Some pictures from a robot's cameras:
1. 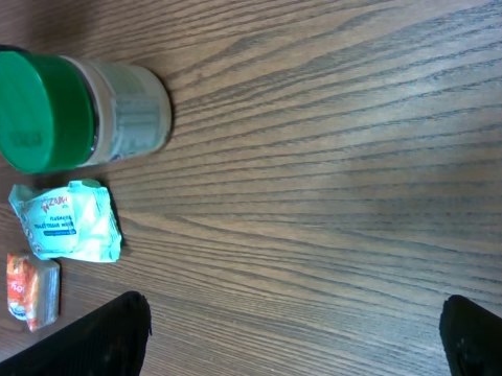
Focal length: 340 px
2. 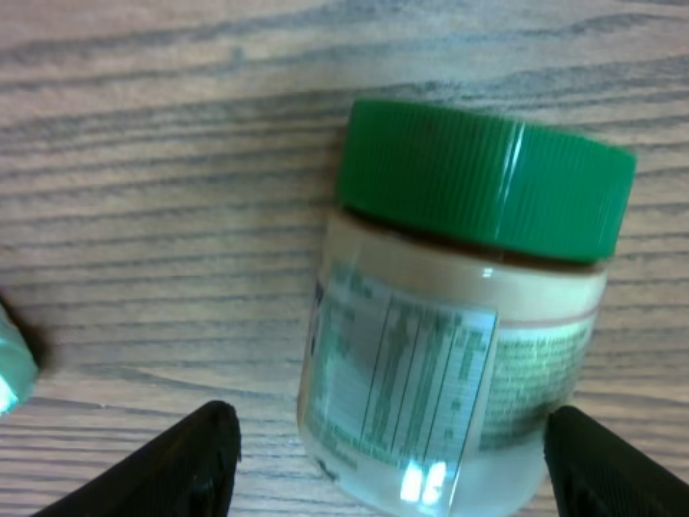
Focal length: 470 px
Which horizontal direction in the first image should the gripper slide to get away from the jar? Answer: right
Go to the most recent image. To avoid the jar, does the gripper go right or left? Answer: left
